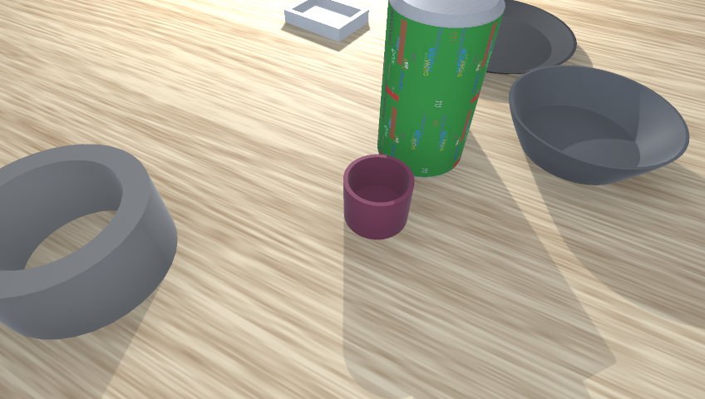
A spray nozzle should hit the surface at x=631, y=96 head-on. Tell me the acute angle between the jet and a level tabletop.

27°

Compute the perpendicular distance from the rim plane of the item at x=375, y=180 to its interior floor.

0.028 m

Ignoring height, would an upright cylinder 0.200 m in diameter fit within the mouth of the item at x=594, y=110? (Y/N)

N

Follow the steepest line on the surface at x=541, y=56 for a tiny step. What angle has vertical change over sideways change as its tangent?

0°

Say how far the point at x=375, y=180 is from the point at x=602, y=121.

0.208 m

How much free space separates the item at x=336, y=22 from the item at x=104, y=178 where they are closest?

0.259 m

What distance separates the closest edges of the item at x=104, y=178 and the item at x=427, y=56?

0.154 m

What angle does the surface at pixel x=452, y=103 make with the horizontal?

90°

